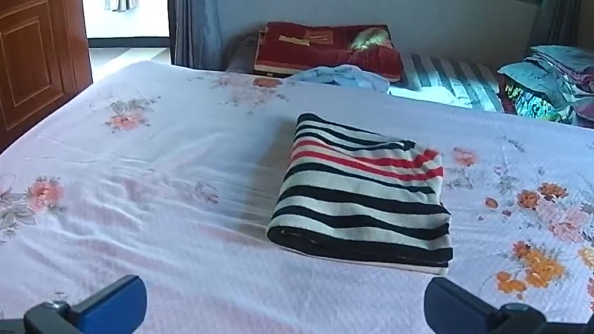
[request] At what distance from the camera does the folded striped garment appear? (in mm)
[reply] 512
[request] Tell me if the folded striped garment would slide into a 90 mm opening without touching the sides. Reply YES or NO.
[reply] NO.
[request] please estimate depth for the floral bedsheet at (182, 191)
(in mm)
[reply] 584
